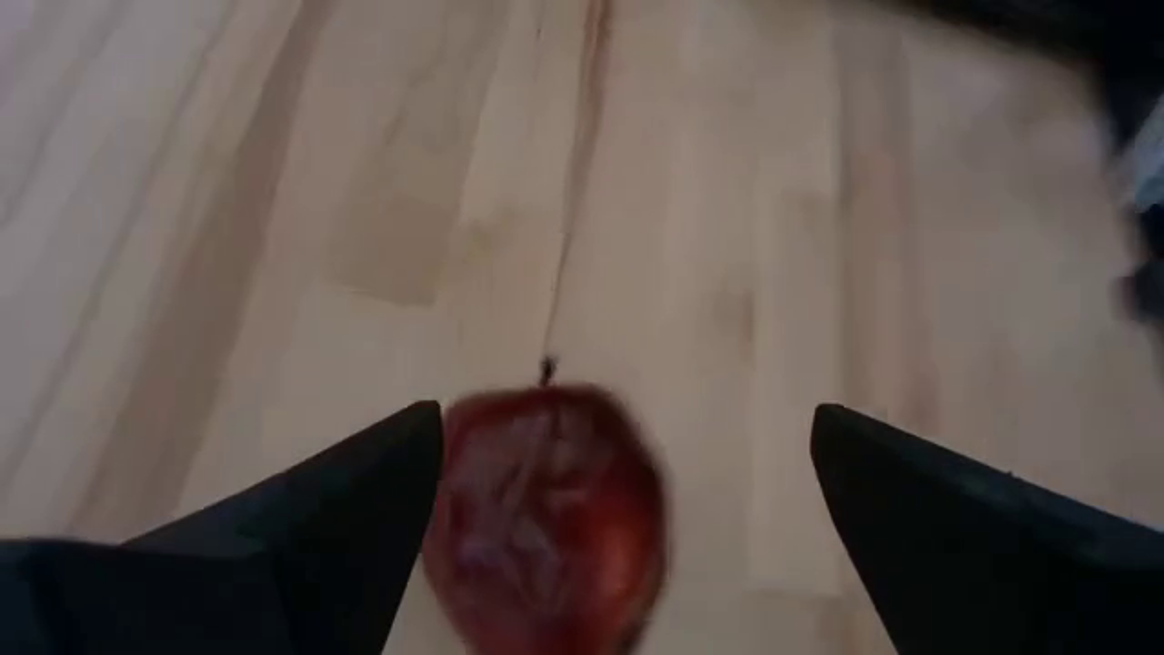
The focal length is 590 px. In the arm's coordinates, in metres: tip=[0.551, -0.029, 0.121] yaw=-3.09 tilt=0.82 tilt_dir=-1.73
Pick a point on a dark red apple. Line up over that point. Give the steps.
Dark red apple: at (548, 528)
Spot straight below the gripper: (578, 491)
Gap right in the image ≈ -0.008 m
Gap up in the image ≈ -0.010 m
Image right, in the arm's axes = (cos(yaw), sin(yaw)) = (cos(-3.09), sin(-3.09)) = (-0.999, -0.052)
Image up, in the arm's axes = (-sin(yaw), cos(yaw)) = (0.052, -0.999)
Move = gap right · image right + gap up · image up = -0.008 · (-0.999, -0.052) + (-0.010) · (0.052, -0.999) = (0.007, 0.010) m
Goal = tip + move = (0.551, -0.029) + (0.007, 0.010) = (0.558, -0.019) m
Length of the move = √(0.007² + 0.010²) = 0.012 m
Lined up to begin with (within 0.02 m)? 0.012 < 0.02, so yes
